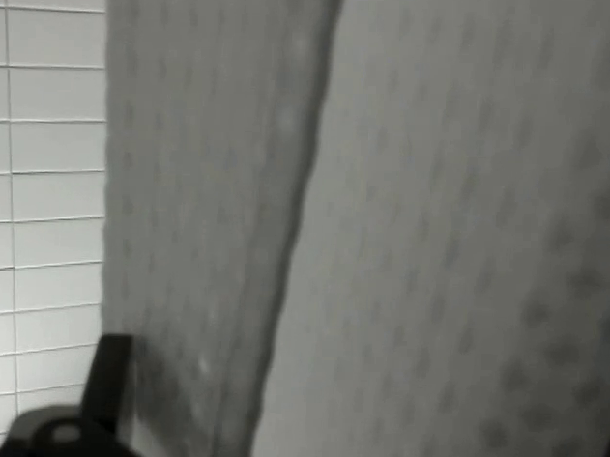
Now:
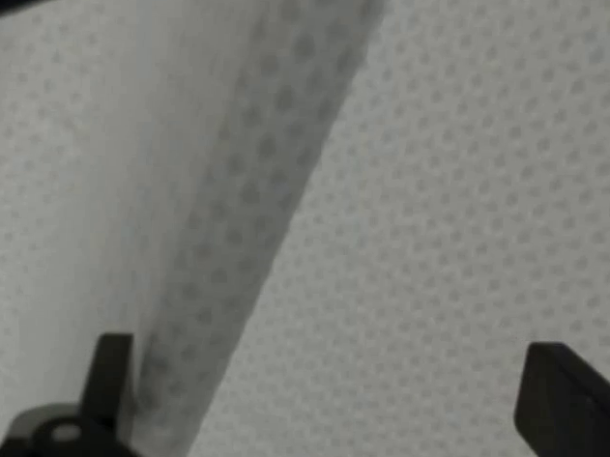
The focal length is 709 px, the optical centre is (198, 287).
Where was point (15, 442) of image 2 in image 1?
on the gripper
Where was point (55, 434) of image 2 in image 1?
on the gripper
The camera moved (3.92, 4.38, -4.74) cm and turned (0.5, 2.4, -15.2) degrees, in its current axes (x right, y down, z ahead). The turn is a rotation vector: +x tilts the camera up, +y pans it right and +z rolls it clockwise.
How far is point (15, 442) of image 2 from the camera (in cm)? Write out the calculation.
In image 1: it moves with the camera, so can't triangulate
Depth ≈ 11.8 cm
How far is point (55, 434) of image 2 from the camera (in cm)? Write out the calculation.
In image 1: it moves with the camera, so can't triangulate
Depth ≈ 11.2 cm
